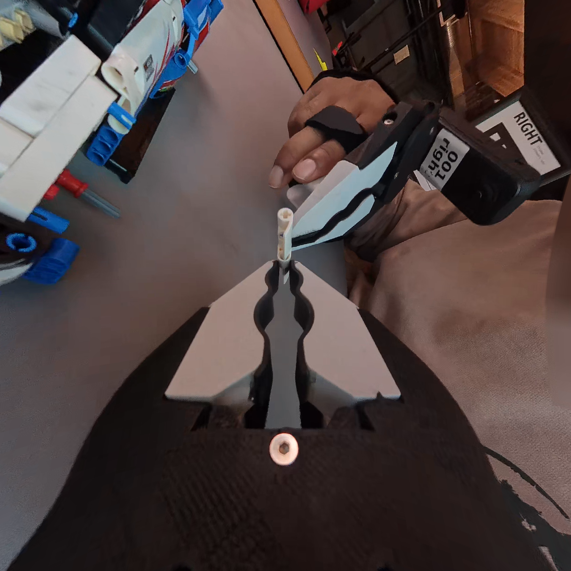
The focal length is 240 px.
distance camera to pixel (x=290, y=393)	0.182 meters
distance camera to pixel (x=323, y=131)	0.164 meters
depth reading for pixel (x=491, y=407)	0.197 meters
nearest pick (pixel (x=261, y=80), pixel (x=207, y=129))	pixel (x=207, y=129)
